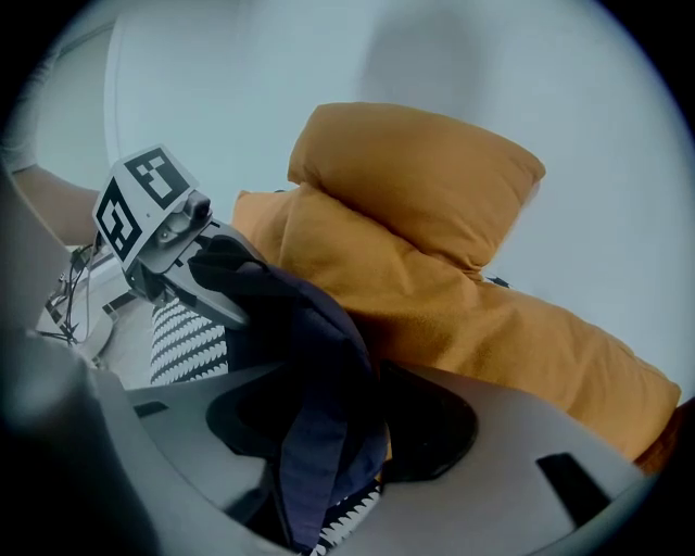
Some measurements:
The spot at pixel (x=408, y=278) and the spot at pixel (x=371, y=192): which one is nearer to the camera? The spot at pixel (x=408, y=278)
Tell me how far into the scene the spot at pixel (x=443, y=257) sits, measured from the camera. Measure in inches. Around 5.3 inches
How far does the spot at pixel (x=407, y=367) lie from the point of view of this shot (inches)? Around 2.9 inches
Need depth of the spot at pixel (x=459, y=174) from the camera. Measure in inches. Around 4.5 inches
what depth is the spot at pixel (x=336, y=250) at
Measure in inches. Around 5.5 inches
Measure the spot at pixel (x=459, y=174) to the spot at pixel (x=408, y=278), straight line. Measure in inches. Around 4.3 inches
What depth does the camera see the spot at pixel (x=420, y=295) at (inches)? Around 4.0 inches
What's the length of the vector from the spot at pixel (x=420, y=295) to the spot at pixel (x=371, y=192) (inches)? Around 4.6 inches
